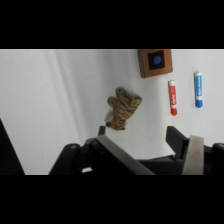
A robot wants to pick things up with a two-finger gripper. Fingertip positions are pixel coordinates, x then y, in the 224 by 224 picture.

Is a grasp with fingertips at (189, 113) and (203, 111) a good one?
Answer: No

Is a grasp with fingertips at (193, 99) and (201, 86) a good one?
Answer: No

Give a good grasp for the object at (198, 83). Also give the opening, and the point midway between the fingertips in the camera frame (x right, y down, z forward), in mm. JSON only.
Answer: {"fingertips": [[192, 91], [202, 89]], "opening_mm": 37, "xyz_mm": [301, -82, 429]}

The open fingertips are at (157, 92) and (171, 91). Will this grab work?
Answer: No

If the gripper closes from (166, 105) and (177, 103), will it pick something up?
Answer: Yes

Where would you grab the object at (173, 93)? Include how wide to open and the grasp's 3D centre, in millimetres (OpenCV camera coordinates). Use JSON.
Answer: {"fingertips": [[166, 99], [177, 97]], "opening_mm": 39, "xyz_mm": [213, -54, 432]}

